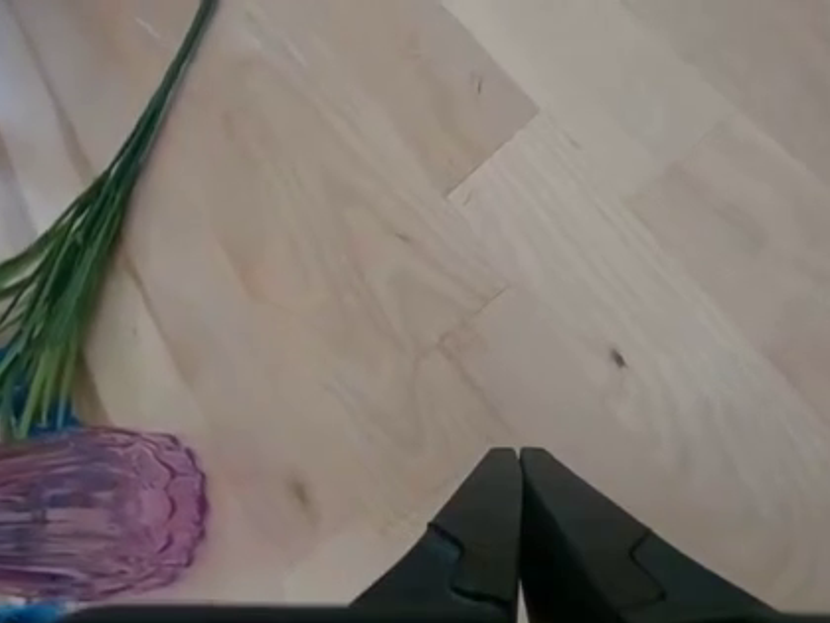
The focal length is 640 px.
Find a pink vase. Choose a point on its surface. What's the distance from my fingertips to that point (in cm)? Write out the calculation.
Where the fingertips would meet: pixel (522, 468), depth ≈ 10.9 cm
Pink vase: pixel (60, 515), depth ≈ 23.1 cm
Forward = object depth - fingertip depth = 23.1 - 10.9 = 12.2 cm
Right of the fingertips ≈ -15.6 cm
Down from the fingertips ≈ 3.8 cm
Straight-line distance = √(forward² + right² + down²) = √(12.2² + (-15.6)² + 3.8²) = 20.2 cm
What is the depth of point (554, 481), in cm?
9.0
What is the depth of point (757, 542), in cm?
18.6
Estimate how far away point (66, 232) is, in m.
0.31
